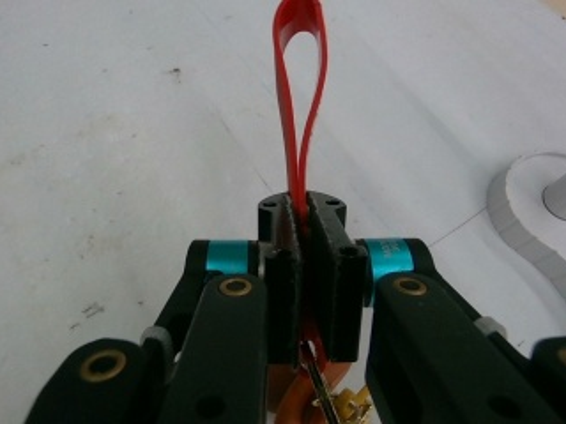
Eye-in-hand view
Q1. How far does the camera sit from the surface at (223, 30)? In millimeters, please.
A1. 245

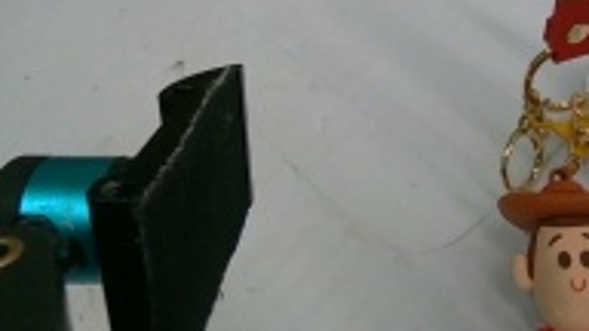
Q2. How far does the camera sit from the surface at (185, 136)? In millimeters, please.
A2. 83

